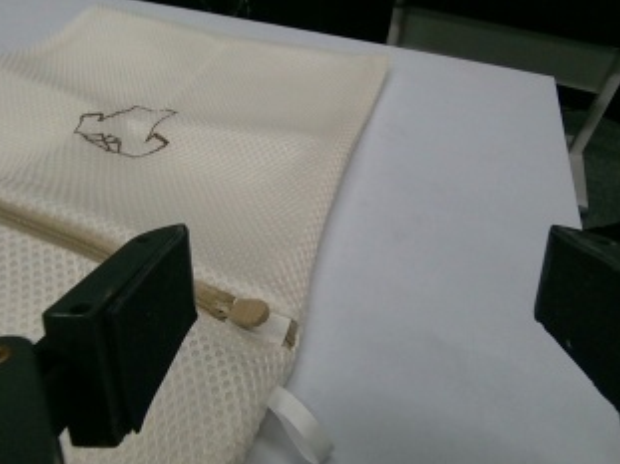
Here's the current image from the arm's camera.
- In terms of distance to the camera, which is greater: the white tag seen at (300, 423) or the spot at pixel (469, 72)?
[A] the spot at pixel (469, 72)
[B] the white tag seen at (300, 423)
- [A] the spot at pixel (469, 72)
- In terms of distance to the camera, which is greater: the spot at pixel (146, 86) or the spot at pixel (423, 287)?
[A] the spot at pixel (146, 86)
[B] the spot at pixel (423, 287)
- [A] the spot at pixel (146, 86)
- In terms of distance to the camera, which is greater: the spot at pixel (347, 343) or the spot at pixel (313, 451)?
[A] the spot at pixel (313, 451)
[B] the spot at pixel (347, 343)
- [B] the spot at pixel (347, 343)
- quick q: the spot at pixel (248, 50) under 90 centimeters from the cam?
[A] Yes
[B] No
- [A] Yes
